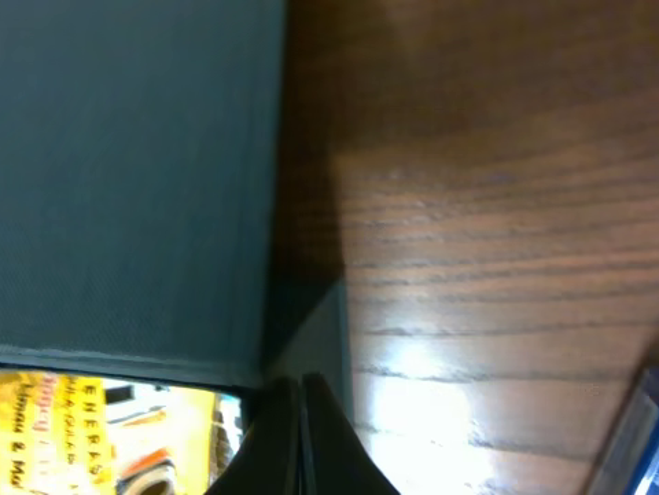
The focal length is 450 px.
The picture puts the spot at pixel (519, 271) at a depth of 145 mm.
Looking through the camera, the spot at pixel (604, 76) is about 129 mm away.
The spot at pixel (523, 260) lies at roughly 144 mm from the camera.
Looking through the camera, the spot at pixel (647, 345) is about 142 mm away.
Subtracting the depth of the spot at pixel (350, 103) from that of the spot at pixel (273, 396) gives -65 mm.
